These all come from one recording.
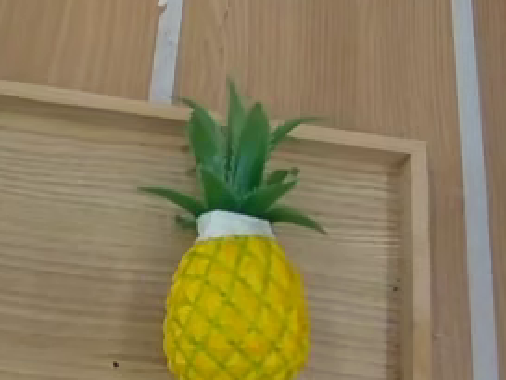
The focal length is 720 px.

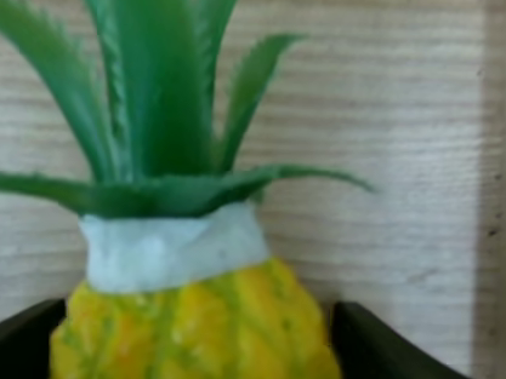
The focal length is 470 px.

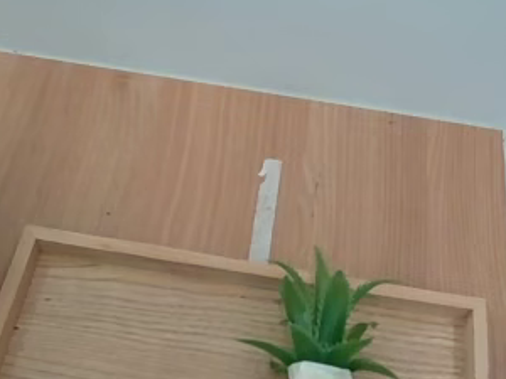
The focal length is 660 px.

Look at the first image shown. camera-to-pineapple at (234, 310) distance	10.4 inches
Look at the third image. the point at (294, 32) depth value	16.7 inches
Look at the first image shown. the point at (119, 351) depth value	12.0 inches
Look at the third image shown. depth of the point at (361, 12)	15.9 inches
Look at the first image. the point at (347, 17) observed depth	16.5 inches
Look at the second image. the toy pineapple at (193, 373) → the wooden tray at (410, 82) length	3.6 inches
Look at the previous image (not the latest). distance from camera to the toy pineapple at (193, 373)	2.7 inches
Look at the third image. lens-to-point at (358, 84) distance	17.8 inches
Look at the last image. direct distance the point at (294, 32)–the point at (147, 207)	5.6 inches
